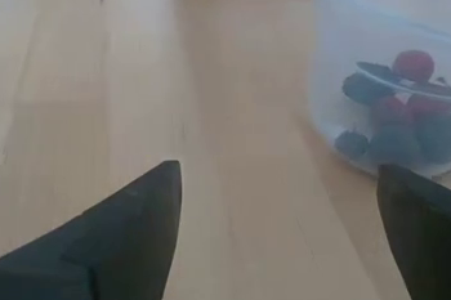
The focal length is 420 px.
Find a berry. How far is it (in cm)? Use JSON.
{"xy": [414, 66], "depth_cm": 15.6}
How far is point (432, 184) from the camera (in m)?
0.090
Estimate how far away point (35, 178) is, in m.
0.187
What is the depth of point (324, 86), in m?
0.201
